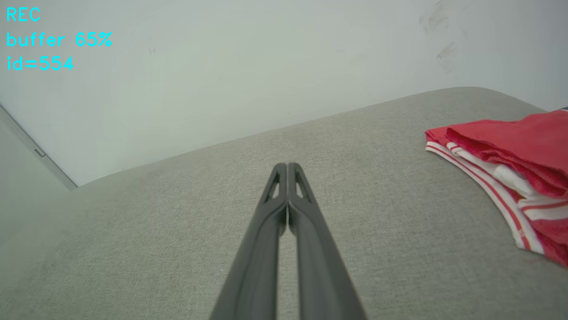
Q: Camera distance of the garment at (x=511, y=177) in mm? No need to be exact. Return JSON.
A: {"result_mm": 184}
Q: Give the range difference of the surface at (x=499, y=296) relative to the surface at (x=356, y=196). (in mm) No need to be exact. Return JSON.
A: {"result_mm": -103}
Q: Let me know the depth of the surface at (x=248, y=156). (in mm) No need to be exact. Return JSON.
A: {"result_mm": 407}
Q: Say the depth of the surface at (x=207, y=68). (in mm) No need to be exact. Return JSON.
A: {"result_mm": 622}
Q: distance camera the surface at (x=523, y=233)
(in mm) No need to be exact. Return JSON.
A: {"result_mm": 169}
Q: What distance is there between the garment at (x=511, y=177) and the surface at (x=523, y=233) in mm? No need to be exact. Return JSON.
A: {"result_mm": 47}
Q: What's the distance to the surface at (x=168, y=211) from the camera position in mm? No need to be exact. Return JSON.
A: {"result_mm": 335}
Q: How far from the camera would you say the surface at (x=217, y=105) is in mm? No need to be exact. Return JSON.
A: {"result_mm": 679}
